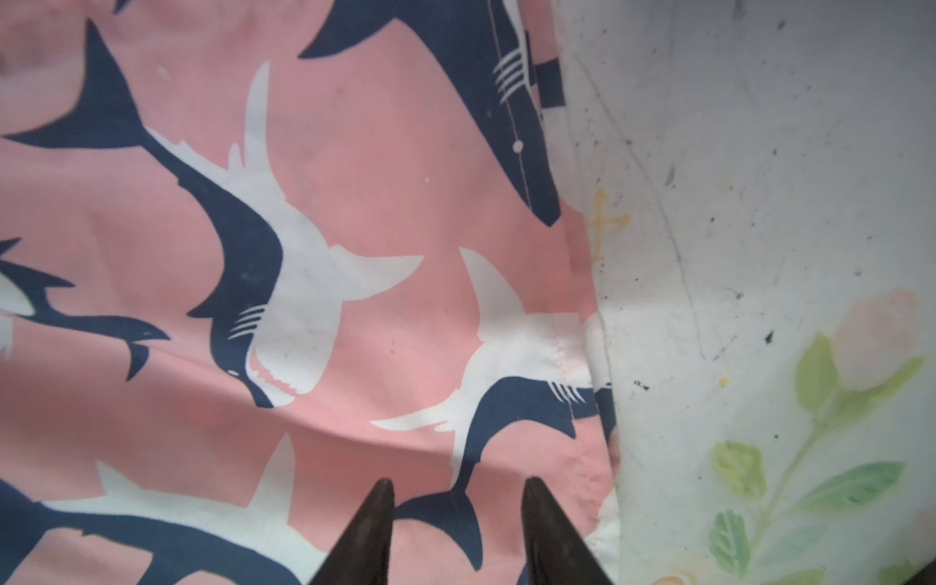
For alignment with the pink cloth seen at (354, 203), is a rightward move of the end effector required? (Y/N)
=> N
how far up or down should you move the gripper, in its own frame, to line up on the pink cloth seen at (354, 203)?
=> 6.4 centimetres up
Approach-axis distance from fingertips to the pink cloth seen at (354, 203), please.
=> 7.1 centimetres
